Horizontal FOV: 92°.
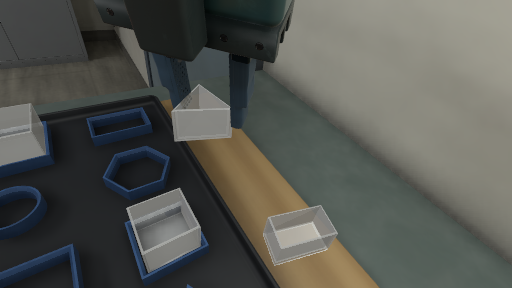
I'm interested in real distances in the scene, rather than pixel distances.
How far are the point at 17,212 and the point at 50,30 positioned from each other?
236.0 centimetres

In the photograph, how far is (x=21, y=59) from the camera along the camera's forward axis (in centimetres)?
191.6

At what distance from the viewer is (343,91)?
0.40 meters

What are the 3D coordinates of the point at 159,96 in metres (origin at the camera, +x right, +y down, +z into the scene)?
(-0.157, -0.078, 0.407)

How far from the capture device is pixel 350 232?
0.864 feet

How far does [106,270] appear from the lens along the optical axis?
0.618ft

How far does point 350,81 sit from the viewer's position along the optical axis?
0.38 metres

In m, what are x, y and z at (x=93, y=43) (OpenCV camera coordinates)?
(-1.591, -0.984, 2.440)

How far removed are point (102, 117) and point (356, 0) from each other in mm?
364

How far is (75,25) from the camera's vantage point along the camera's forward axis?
6.443 feet

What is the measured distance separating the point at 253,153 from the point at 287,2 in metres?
0.21

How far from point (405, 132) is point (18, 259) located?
16.40 inches

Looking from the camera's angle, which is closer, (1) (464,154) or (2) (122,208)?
(2) (122,208)

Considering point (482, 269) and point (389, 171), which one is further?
point (389, 171)

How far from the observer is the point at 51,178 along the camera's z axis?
242 millimetres

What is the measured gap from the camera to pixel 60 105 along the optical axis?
0.36 metres

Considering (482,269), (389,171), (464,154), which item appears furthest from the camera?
(389,171)

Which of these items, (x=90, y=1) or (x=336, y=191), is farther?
(x=90, y=1)

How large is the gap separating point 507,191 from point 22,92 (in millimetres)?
2405

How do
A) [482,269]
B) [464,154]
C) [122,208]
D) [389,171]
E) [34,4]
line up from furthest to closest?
[34,4], [389,171], [464,154], [482,269], [122,208]

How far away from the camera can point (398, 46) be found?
0.31 m

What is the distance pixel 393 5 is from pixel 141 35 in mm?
307

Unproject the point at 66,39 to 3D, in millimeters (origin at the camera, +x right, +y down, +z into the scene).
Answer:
(-1511, -833, 1987)
